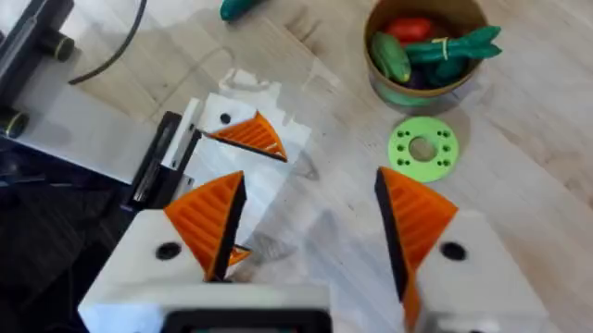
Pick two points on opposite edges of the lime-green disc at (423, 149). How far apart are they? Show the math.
True size ~ 8.7 cm
Edges: (388, 149), (458, 149)
Apparent size = 458 - 388 = 70 px
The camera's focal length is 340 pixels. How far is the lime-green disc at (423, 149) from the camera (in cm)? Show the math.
Distance = focal length * true size / apparent size = 340 * 8.7 / 70 = 42.3 cm
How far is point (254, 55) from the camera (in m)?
0.526
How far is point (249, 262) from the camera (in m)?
0.485
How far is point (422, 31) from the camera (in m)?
0.416
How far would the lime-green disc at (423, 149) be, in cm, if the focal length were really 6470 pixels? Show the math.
Distance = focal length * true size / apparent size = 6470 * 8.7 / 70 = 804.1 cm
